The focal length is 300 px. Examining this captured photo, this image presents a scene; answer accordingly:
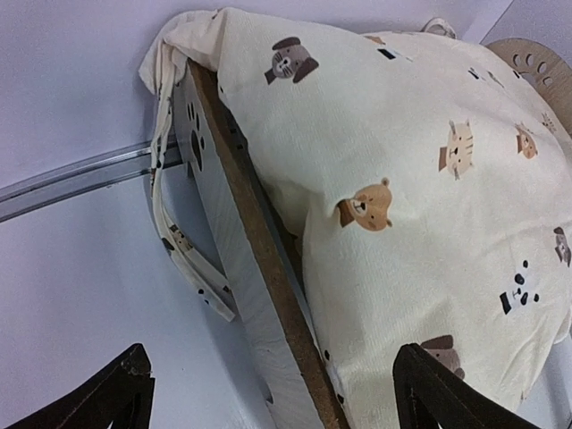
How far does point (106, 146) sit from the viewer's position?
12.53 inches

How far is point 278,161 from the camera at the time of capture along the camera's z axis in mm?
149

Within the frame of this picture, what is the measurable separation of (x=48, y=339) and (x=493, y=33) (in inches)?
32.50

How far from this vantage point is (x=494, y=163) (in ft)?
0.493

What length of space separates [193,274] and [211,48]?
0.202 m

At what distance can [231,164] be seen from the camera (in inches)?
6.66

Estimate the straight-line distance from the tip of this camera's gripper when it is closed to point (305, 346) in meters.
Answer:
0.048

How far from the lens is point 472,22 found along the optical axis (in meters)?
0.388

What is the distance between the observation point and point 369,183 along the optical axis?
0.131 metres

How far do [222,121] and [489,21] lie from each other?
571 mm

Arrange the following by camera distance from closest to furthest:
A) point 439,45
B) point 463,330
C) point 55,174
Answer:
point 463,330
point 439,45
point 55,174

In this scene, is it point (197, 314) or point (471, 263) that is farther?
point (197, 314)

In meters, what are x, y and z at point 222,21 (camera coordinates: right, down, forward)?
(-0.037, -0.128, 0.178)

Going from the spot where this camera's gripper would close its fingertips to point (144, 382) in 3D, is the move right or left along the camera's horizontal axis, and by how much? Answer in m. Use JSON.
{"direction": "left", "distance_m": 0.045}

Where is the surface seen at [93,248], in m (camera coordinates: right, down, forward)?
(-0.185, 0.039, 0.266)

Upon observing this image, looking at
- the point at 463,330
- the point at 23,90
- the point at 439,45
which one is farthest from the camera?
the point at 439,45

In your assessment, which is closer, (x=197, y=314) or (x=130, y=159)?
(x=197, y=314)

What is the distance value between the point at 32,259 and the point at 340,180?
12.06 inches

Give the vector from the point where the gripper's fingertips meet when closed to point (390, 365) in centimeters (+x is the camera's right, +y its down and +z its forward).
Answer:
(4.9, 1.4, 2.1)

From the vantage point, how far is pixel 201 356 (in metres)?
0.250

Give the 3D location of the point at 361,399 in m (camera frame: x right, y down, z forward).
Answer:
(0.038, 0.085, 0.115)

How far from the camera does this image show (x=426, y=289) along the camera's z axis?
12.1cm

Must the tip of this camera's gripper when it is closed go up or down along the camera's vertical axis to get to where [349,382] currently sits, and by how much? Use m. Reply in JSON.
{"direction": "down", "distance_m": 0.024}

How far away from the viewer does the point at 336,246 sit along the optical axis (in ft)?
0.429

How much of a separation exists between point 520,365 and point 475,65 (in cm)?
28.6

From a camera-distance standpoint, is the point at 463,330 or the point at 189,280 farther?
the point at 189,280

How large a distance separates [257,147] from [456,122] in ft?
0.376
